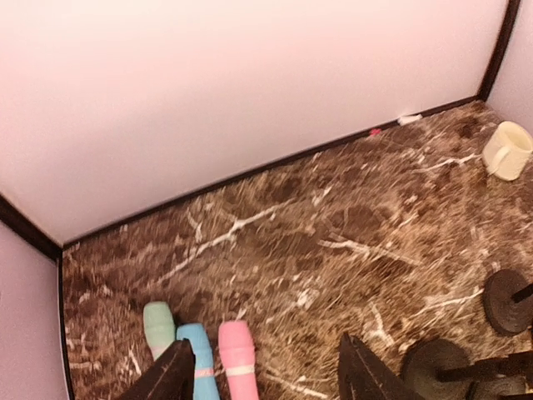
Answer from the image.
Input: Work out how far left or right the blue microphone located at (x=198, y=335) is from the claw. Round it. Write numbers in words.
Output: Three inches left
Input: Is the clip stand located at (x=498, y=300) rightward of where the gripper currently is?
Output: Yes
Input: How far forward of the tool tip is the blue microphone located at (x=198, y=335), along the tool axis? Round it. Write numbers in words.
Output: Seven inches
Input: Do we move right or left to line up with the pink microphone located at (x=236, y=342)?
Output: Left
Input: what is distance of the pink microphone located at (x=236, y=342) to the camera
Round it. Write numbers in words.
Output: Thirteen inches
